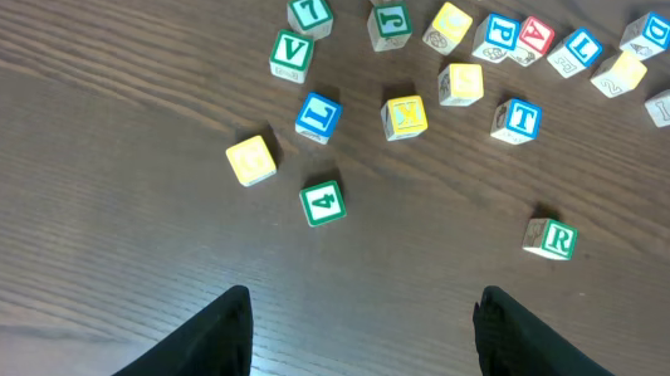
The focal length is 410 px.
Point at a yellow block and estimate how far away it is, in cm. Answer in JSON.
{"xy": [451, 22], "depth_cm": 36.5}
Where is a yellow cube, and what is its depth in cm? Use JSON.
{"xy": [250, 160], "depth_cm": 32.1}
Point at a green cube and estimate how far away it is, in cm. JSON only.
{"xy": [323, 203], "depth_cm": 32.5}
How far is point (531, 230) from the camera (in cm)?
37.4
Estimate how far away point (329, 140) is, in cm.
36.4
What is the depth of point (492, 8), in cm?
40.9
